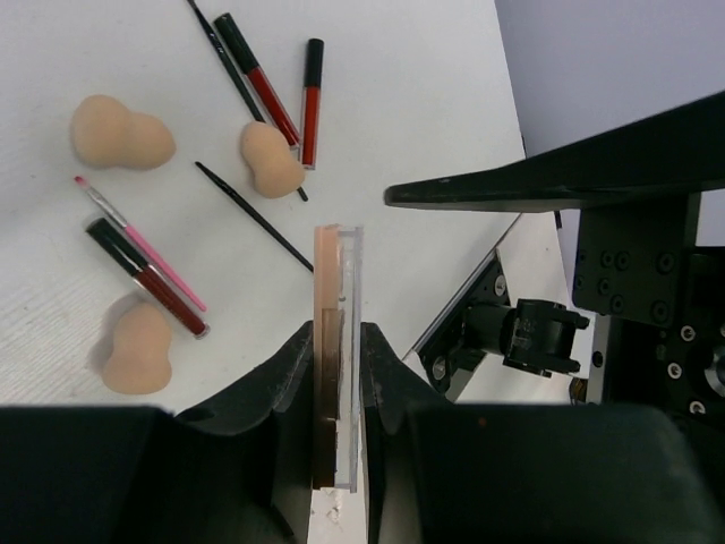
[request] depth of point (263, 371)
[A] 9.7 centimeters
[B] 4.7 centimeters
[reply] A
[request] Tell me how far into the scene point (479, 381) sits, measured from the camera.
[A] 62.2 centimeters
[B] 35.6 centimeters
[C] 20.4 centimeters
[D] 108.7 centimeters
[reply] A
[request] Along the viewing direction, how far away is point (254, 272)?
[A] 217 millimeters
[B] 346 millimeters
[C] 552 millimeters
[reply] B
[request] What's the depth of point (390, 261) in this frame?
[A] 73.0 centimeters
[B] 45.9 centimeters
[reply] B
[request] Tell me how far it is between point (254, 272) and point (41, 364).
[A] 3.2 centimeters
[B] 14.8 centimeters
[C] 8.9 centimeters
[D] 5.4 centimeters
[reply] B
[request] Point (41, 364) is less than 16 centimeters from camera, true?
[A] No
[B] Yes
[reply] A
